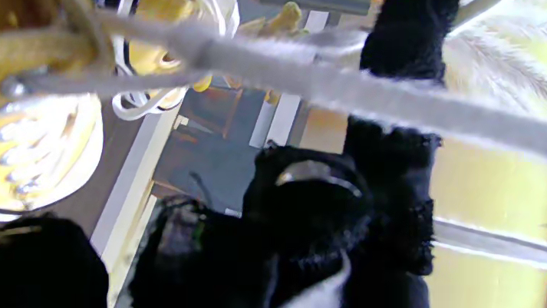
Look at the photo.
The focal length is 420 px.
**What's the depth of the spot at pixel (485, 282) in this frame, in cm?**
Roughly 54.3 cm.

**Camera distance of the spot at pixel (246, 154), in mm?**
Looks like 523 mm.

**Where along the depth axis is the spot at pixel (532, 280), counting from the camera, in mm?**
The spot at pixel (532, 280) sits about 552 mm away.

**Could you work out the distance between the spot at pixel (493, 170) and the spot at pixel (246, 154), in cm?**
Straight line: 31.3 cm.

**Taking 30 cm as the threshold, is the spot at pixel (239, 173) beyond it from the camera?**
Yep.

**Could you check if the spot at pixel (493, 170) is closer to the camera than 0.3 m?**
Nope.

